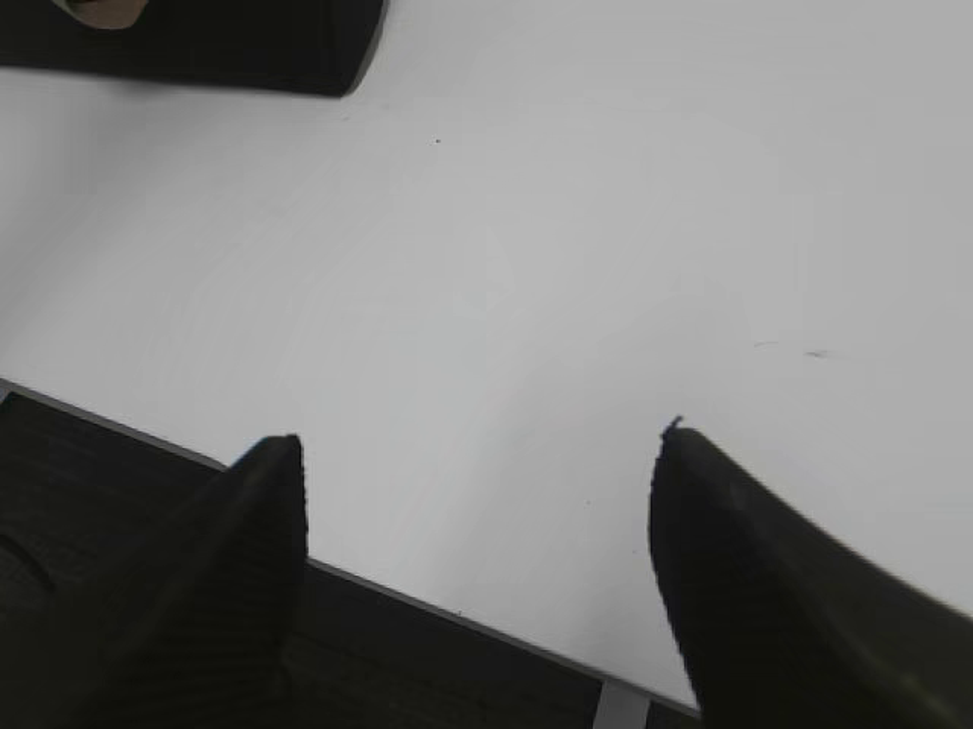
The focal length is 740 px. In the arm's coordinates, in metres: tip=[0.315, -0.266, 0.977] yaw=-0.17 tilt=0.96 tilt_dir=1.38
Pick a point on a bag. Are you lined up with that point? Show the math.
Bag: pixel (227, 47)
Spot straight below the gripper: (457, 646)
Gap right in the image ≈ -0.120 m
Gap up in the image ≈ 0.286 m
Image right, in the arm's axes = (cos(yaw), sin(yaw)) = (cos(-0.17), sin(-0.17)) = (0.986, -0.169)
Image up, in the arm's axes = (-sin(yaw), cos(yaw)) = (0.169, 0.986)
Move = gap right × image right + gap up × image up = -0.120 × (0.986, -0.169) + 0.286 × (0.169, 0.986) = (-0.070, 0.302) m
Goal = tip + move = (0.315, -0.266) + (-0.070, 0.302) = (0.245, 0.036) m
Length of the move = √((-0.070)² + 0.302²) = 0.310 m
Lined up (within 0.02 m)? 0.310 ≥ 0.02, so no
